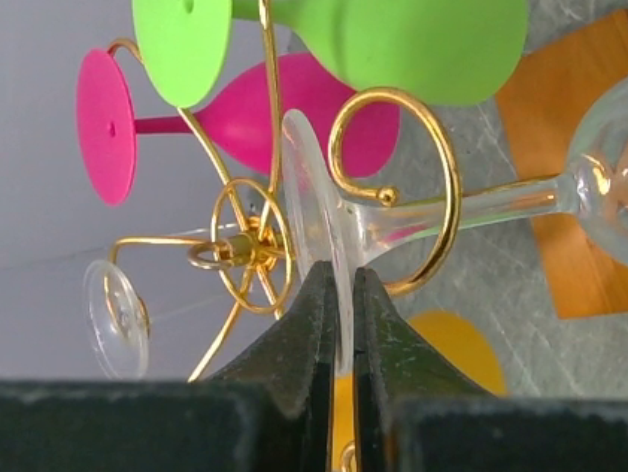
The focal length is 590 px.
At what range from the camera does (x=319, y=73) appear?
0.334 metres

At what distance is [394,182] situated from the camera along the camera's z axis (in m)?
0.607

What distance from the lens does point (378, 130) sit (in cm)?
34.5

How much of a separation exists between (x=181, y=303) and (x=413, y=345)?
62.3cm

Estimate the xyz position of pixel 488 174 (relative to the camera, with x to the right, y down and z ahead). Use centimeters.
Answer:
(15.9, -5.6, 51.8)

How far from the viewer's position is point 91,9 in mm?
554

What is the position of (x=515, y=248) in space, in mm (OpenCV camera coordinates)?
(178, 11, 507)

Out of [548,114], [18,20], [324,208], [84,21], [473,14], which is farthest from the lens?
[84,21]

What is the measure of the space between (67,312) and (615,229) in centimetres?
58.8

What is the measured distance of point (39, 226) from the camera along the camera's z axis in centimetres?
66.2

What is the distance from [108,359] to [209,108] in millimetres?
146

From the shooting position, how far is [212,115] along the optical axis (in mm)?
317

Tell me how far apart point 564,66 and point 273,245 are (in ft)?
1.012

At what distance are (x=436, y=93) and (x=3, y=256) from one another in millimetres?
555

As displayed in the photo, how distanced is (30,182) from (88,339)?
0.174 m

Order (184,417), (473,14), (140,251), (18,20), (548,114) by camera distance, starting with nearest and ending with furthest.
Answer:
(184,417) < (473,14) < (548,114) < (18,20) < (140,251)

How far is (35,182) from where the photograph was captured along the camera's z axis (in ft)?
2.058

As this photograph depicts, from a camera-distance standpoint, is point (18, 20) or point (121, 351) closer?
point (121, 351)

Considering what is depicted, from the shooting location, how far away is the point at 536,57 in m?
0.443

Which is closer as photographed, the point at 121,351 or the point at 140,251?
the point at 121,351

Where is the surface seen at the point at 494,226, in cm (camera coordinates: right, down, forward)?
(16.3, -0.9, 51.9)

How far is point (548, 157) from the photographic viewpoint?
0.449m

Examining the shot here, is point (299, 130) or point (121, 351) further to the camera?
point (121, 351)
